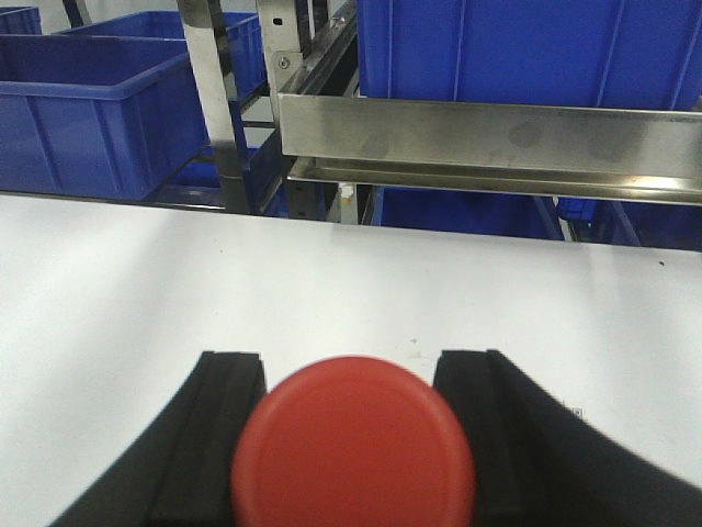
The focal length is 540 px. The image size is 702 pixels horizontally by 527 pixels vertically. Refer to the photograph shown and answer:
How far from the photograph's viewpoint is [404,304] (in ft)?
1.916

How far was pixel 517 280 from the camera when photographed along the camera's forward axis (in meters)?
0.605

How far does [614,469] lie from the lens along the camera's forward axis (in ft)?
0.237

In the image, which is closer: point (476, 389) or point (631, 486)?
point (631, 486)

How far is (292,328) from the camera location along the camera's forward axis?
0.565 meters

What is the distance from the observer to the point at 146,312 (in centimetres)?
58.7

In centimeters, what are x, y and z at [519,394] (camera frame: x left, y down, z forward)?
(-2.9, 2.6, 9.4)

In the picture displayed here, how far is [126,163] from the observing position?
775 millimetres

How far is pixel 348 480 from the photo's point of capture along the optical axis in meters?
0.080

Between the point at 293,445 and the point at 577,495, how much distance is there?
0.041 metres

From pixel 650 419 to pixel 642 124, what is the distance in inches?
10.80

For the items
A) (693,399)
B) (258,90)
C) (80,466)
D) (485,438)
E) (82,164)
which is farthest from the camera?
(258,90)

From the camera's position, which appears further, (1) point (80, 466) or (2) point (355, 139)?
(2) point (355, 139)

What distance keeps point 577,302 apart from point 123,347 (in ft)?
1.551

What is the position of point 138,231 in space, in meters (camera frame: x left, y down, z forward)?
(0.265, -0.019, 0.686)

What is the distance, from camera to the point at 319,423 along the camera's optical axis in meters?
0.087

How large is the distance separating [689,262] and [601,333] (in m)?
0.161

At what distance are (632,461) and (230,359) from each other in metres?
0.075

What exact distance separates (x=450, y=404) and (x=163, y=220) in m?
0.657

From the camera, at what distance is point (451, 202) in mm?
1209

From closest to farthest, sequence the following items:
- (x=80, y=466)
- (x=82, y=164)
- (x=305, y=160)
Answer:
(x=80, y=466), (x=305, y=160), (x=82, y=164)

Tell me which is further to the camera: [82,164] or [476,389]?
[82,164]

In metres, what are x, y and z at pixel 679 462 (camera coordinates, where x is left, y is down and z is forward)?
(-0.276, 0.182, 0.459)
